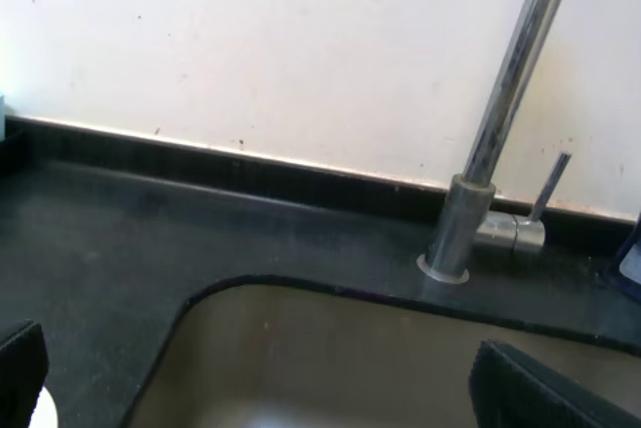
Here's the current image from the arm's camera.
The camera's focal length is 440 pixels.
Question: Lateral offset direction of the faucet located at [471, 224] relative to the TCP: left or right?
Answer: Hmm, right.

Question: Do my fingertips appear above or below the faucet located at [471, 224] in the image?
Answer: In the image, the fingertips are below the faucet located at [471, 224].

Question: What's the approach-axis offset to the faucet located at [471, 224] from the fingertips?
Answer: Approx. 25.5 centimetres.

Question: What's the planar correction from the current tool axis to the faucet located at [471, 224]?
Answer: You'd move 17.7 centimetres right and 12.0 centimetres down.

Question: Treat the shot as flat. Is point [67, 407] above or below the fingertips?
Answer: In the shot, point [67, 407] is below the fingertips.

